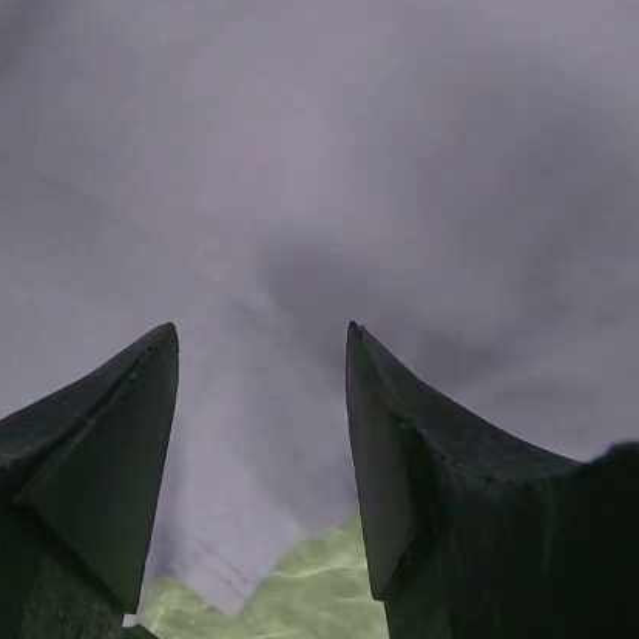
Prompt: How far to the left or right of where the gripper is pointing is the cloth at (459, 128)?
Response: Roughly 2.1in to the right.

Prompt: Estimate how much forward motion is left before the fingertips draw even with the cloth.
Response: 2.0in along the approach axis.

